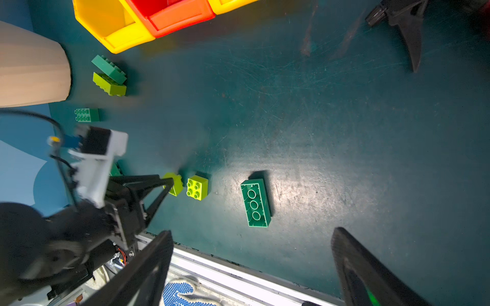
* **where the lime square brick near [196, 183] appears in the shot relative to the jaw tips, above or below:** above
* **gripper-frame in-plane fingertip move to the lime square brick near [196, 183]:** left 3.3 inches and down 4.3 inches
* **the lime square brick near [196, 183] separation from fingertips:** 8.9 inches
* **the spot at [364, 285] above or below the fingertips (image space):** below
